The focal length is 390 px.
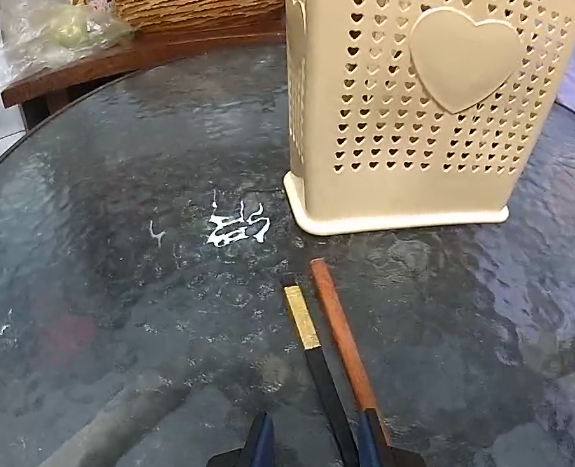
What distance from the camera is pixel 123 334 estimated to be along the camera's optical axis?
6.11 inches

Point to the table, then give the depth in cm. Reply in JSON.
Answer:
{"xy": [65, 274], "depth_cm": 18.5}

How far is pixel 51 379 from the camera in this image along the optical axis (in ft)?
0.45

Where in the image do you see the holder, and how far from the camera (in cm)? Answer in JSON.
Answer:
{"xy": [421, 83], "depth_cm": 15.2}

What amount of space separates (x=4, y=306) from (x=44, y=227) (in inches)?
2.54

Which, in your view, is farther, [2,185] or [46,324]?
[2,185]

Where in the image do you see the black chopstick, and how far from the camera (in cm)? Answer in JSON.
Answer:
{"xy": [319, 350], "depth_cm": 14.3}

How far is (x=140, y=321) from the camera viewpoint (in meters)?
0.16

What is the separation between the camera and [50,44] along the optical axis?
23.35 inches

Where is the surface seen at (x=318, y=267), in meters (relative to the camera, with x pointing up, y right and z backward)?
(-0.016, 0.014, -0.178)

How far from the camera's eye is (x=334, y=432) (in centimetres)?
12.0

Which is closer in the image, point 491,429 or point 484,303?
point 491,429

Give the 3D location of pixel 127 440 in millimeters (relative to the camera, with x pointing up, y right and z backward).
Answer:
(-71, -60, -118)

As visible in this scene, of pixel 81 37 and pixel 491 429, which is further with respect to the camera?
pixel 81 37

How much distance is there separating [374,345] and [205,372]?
0.224ft

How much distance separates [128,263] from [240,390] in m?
0.10

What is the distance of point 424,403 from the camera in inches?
5.07

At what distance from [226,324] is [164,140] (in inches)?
7.57

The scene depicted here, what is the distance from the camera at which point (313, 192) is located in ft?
0.62

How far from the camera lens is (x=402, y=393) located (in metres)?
0.13
